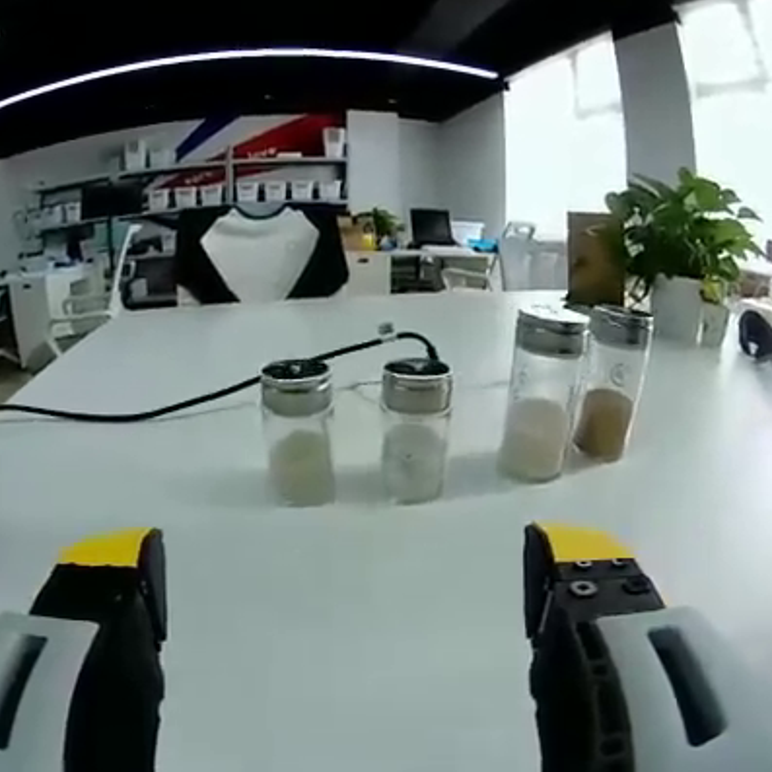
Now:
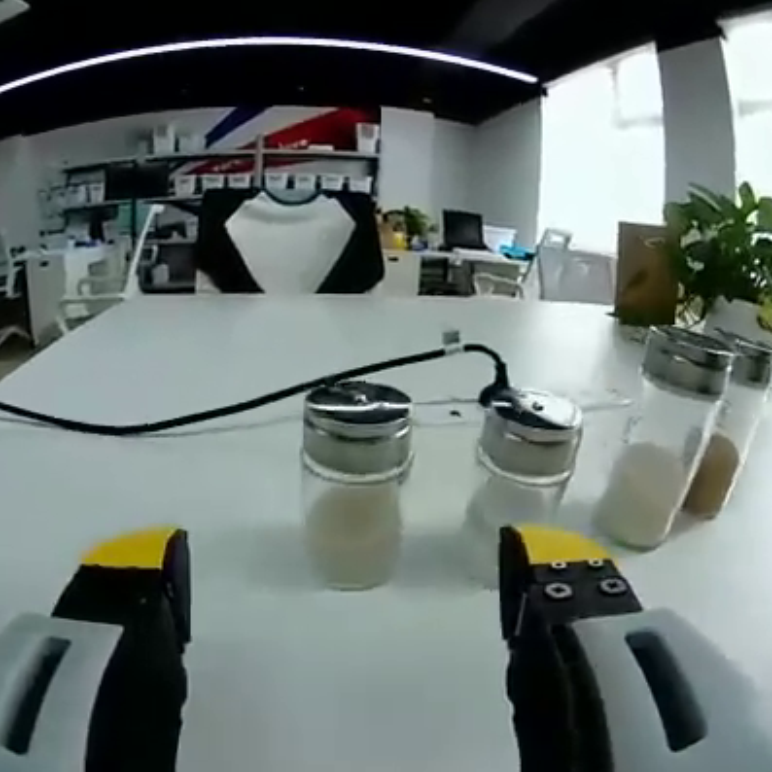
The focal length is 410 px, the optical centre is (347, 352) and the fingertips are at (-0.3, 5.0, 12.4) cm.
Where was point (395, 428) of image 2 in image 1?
[319, 382]
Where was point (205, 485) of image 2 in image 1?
[198, 449]
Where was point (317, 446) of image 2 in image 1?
[272, 400]
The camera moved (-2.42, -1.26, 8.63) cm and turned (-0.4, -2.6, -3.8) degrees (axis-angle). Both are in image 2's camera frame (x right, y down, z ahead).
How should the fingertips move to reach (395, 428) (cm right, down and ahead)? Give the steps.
Match in image 1: (319, 382)
Lens distortion: small
Without the rotation = (319, 382) rotated by (0.4, 2.6, 3.8) degrees = (336, 378)
Disparity in x = 336 − 395 = -59 px
Pixels from centre = 336 − 347 = -11 px
Depth = (focal length × move right − pixels from centre × move ahead) / disparity = (410 × (-2.42) − (-11) × 8.63) / (-59) = (-992.2 − (-94.93)) / (-59) = -897.27 / (-59) = 15.2 cm
Right of the camera = (x − centre x) × depth / focal length = (395 − 347) × 15.2 / 410 = 1.8 cm
Down from the camera = (y − centre y) × depth / focal length = (428 − 352) × 15.2 / 410 = 2.8 cm
Offset = (right, down, depth) − fingertips = (1.8, 2.8, 15.2) − (-0.3, 5.0, 12.4) = (2.1, -2.2, 2.8) cm
Would closing now pinch that exact spot? no
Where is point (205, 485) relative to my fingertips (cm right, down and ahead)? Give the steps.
Match in image 1: (198, 449)
Lens distortion: noticeable, but triangulation still works here
Without the rotation = (198, 449) rotated by (0.4, 2.6, 3.8) degrees = (213, 435)
Disparity in y = 435 − 485 = -50 px
Pixels from centre = 435 − 352 = 83 px
Depth = (focal length × move down − pixels from centre × move ahead) / disparity = (410 × (-1.26) − 83 × 8.63) / (-50) = (-516.6 − 716.29) / (-50) = -1232.89 / (-50) = 24.7 cm
Right of the camera ≈ -9.3 cm
Down from the camera ≈ 8.7 cm
Offset = (right, down, depth) − fingertips = (-9.3, 8.7, 24.7) − (-0.3, 5.0, 12.4) = (-9.0, 3.7, 12.3) cm
Would closing now pinch that exact spot? no
